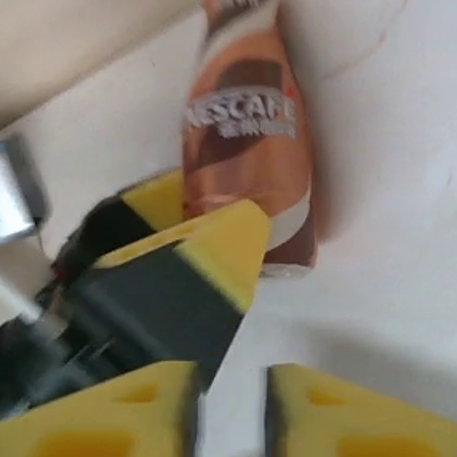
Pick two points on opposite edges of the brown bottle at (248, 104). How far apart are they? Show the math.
Physical size ≈ 5.0 cm
Edge pixels: (187, 108), (300, 101)
Size in the image = √((300 − 187)² + (108 − 101)²) = 113 px
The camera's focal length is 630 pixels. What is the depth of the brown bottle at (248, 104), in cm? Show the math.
Distance from the camera = focal length × physical size ÷ size in the image = 630 × 5.0 ÷ 113 = 27.9 cm
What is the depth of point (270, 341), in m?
0.32
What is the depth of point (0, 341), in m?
0.27
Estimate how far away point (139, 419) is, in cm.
7.2
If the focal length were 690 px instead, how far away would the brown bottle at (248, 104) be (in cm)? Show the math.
Distance from the camera = focal length × physical size ÷ size in the image = 690 × 5.0 ÷ 113 = 30.5 cm
